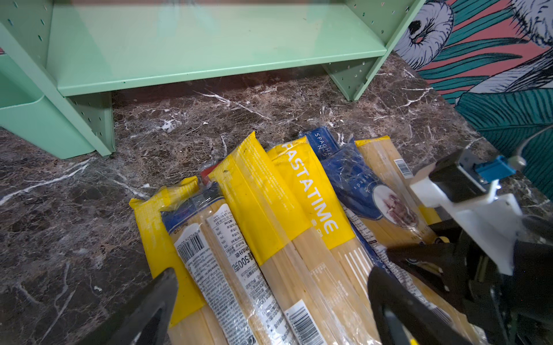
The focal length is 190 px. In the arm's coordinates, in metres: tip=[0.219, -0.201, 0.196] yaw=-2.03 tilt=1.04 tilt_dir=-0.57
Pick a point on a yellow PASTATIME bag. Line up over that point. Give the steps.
Yellow PASTATIME bag: pixel (311, 197)
Going straight down, the gripper lands at: (246, 289)
Error right in the picture: about 0.079 m
Error up in the picture: about 0.096 m
Picture right, in the arm's axes = (cos(yaw), sin(yaw)) = (cos(-2.03), sin(-2.03)) = (-0.443, -0.896)
Picture up, in the arm's axes = (-sin(yaw), cos(yaw)) = (0.896, -0.443)
Move = error right * picture right + error up * picture up = 0.079 * (-0.443, -0.896) + 0.096 * (0.896, -0.443) = (0.051, -0.113) m
New position = tip + move = (0.219, -0.201) + (0.051, -0.113) = (0.270, -0.314) m
Length of the move = sqrt(0.051^2 + (-0.113)^2) = 0.124 m
Lined up already (within 0.02 m)? 0.124 >= 0.02, so no
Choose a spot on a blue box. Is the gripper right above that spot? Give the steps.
Blue box: pixel (322, 143)
Going straight down, the gripper lands at: (246, 289)
Error right in the picture: about 0.122 m
Error up in the picture: about 0.207 m
Picture right, in the arm's axes = (cos(yaw), sin(yaw)) = (cos(-2.03), sin(-2.03)) = (-0.443, -0.896)
Picture up, in the arm's axes = (-sin(yaw), cos(yaw)) = (0.896, -0.443)
Move = error right * picture right + error up * picture up = 0.122 * (-0.443, -0.896) + 0.207 * (0.896, -0.443) = (0.131, -0.201) m
New position = tip + move = (0.219, -0.201) + (0.131, -0.201) = (0.350, -0.402) m
Length of the move = sqrt(0.131^2 + (-0.201)^2) = 0.240 m
Lined up (within 0.02 m)? 0.240 >= 0.02, so no
